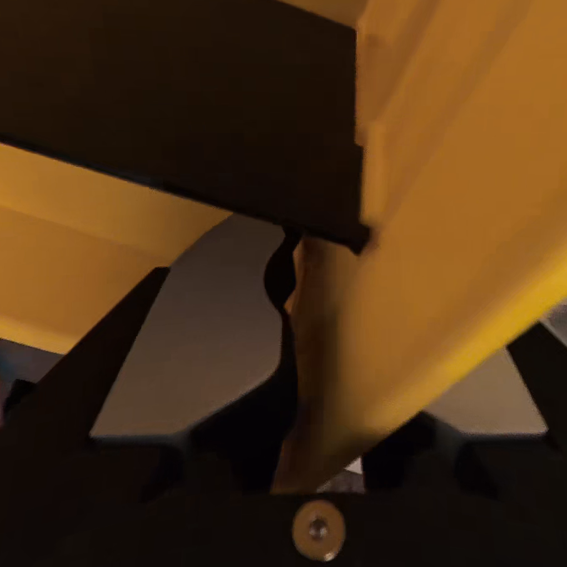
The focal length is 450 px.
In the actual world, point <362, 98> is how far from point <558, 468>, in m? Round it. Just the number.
0.08

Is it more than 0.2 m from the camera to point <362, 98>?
no

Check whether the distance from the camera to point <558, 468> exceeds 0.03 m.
yes

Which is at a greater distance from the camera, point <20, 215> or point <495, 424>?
point <20, 215>

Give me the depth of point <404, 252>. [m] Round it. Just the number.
0.06

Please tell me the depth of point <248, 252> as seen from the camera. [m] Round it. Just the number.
0.10

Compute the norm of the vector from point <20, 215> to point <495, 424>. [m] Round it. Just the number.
0.21

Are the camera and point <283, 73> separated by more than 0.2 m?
no

